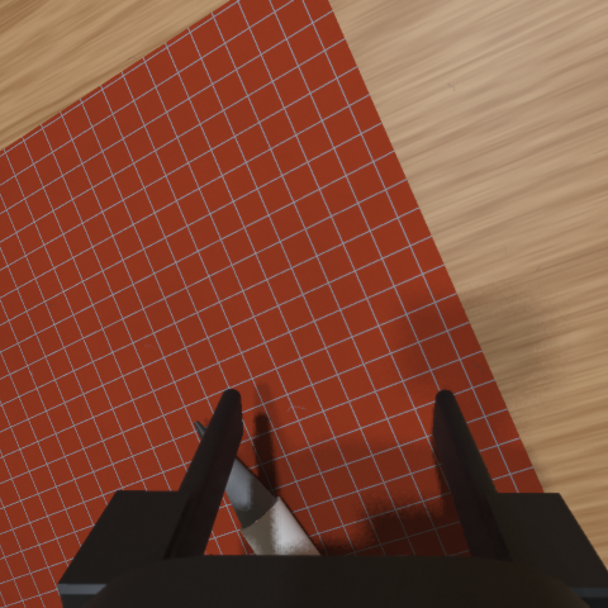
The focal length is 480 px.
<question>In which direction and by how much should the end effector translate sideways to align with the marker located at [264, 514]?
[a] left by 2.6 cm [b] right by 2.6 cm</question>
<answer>a</answer>
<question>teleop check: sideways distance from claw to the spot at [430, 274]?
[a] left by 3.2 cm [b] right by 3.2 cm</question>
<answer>b</answer>
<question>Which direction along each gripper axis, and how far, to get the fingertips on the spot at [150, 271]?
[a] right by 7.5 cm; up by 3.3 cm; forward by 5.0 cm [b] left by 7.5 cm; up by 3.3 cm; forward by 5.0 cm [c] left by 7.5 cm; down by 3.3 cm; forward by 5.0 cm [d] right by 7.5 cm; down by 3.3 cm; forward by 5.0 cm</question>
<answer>b</answer>
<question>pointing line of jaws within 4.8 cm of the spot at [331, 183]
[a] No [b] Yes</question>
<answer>a</answer>
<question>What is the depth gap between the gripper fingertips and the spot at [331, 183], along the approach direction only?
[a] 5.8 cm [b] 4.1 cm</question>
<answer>b</answer>
